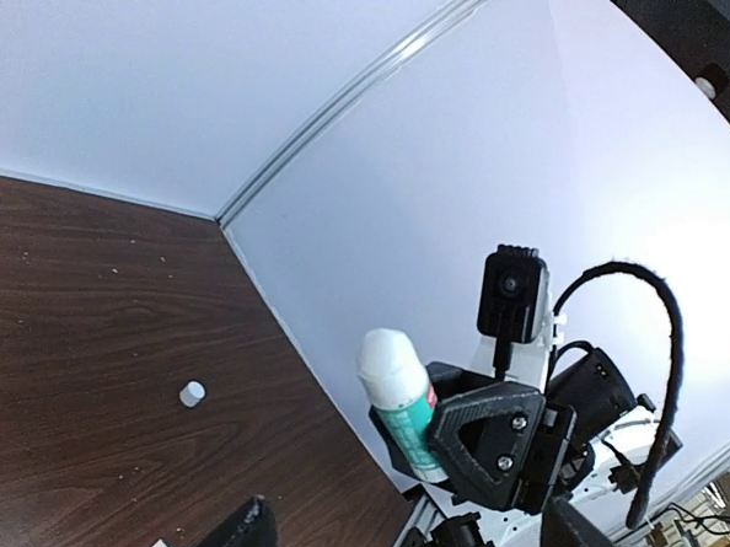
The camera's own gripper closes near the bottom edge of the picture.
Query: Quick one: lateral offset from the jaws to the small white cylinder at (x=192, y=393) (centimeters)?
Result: With respect to the gripper tips, the lateral displacement of the small white cylinder at (x=192, y=393) is 25.6 centimeters to the left.
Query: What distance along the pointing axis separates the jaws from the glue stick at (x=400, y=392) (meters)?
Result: Along where the gripper points, the separation between its tips and the glue stick at (x=400, y=392) is 0.049 meters.
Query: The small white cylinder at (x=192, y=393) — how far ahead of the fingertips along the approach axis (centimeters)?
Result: Looking down the gripper's axis, the fingertips are behind the small white cylinder at (x=192, y=393) by 29.4 centimeters.
